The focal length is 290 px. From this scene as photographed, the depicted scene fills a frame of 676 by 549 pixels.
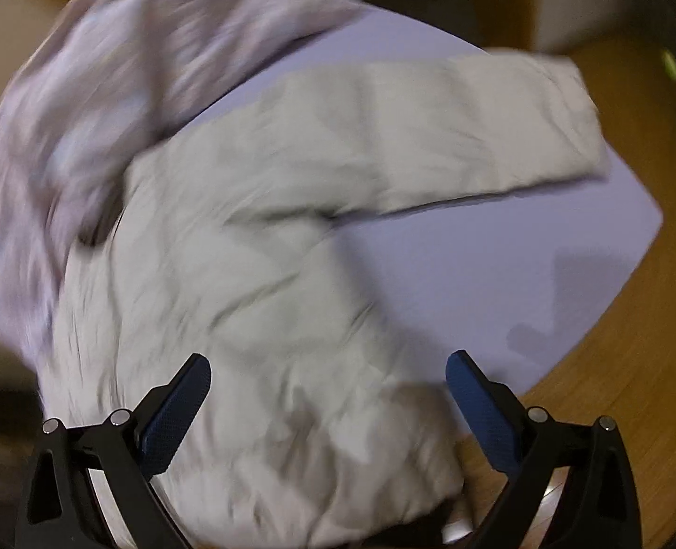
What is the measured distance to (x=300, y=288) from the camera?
0.189 metres

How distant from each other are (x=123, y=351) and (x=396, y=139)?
34.1cm

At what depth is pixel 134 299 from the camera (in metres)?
0.259

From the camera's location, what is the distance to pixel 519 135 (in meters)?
0.173

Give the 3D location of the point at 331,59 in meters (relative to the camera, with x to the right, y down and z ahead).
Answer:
(-0.005, -0.272, 0.288)

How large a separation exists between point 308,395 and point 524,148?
0.784 ft

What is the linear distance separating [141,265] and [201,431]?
0.200 m

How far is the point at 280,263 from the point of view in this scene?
199 mm

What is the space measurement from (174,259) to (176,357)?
98 millimetres

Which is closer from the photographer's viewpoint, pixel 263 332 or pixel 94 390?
pixel 263 332

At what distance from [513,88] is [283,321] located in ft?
0.914

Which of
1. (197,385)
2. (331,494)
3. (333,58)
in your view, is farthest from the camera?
(333,58)

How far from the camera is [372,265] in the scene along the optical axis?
0.192m

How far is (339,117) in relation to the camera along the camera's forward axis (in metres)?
0.208

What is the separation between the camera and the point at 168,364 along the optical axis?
0.201m

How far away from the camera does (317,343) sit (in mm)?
178

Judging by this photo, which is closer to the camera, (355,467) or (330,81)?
(355,467)

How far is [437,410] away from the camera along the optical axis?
0.156 meters

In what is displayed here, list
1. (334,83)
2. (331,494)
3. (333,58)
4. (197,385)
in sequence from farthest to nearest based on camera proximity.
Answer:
(333,58), (334,83), (331,494), (197,385)

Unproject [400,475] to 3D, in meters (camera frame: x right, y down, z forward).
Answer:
(0.041, 0.126, 0.144)

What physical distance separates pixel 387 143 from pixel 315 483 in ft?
0.814

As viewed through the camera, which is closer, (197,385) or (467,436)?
(197,385)

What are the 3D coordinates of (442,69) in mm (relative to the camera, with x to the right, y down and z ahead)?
(102, -195, 208)
